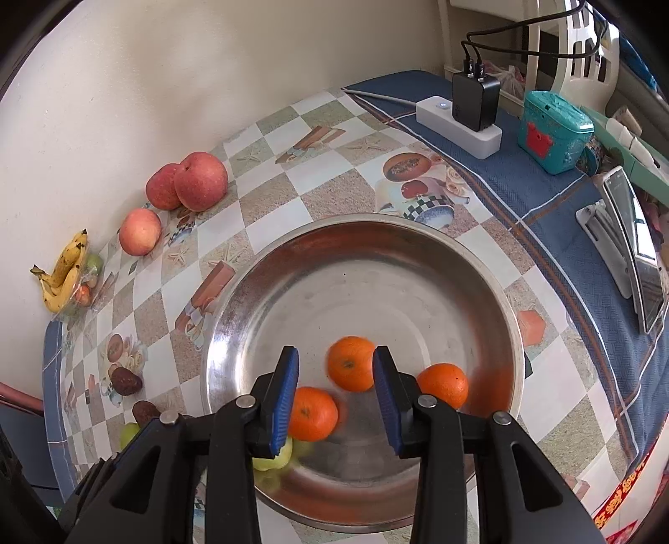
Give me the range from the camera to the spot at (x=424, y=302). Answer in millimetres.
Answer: The camera is 184 mm from the spot at (x=424, y=302).
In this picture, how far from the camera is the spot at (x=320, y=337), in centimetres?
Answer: It's roughly 19.6 cm from the lens.
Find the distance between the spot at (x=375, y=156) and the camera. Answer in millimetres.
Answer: Somewhere near 245 mm.
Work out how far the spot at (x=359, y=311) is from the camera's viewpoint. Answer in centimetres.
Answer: Roughly 19.7 cm from the viewpoint.
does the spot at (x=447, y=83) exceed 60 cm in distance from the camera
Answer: No.
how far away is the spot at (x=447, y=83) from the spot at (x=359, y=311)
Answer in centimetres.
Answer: About 43.8 cm apart.
